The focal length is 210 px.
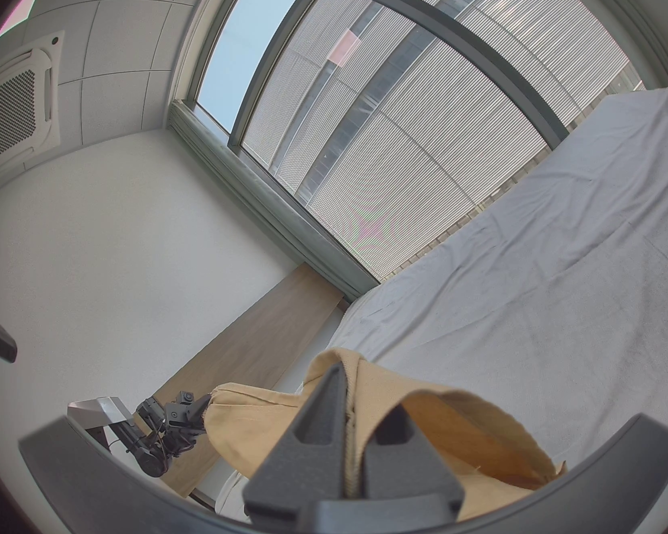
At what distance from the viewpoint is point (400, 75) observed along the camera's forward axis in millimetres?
800

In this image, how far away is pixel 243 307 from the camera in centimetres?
121.4

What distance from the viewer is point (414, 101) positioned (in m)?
0.85

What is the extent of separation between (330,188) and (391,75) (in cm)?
78.8

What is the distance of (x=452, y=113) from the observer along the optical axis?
79.2 cm

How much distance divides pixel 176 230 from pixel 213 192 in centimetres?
50.1

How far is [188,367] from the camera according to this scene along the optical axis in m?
0.84

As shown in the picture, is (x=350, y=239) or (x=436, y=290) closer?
(x=436, y=290)

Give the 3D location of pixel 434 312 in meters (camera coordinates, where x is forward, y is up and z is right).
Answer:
(0.591, -0.143, 0.305)

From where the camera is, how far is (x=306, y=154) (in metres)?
1.31

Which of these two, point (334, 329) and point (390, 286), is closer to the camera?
point (390, 286)

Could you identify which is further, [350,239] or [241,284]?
[350,239]

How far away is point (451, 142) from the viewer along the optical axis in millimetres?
865

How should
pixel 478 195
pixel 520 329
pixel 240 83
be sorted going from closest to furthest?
pixel 520 329, pixel 478 195, pixel 240 83

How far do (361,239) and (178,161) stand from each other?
1765mm

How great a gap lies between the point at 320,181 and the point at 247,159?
70.4 centimetres

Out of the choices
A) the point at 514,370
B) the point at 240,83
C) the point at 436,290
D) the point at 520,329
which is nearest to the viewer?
the point at 514,370

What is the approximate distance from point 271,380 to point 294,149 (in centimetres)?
145.1

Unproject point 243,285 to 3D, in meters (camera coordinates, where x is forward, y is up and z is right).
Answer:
(1.295, -0.120, -0.581)

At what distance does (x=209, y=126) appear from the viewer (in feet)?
4.78

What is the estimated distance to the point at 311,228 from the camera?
140.6 cm

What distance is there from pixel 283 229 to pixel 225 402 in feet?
4.30

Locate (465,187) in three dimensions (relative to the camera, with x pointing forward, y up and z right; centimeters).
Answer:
(93.4, 42.1, 69.5)
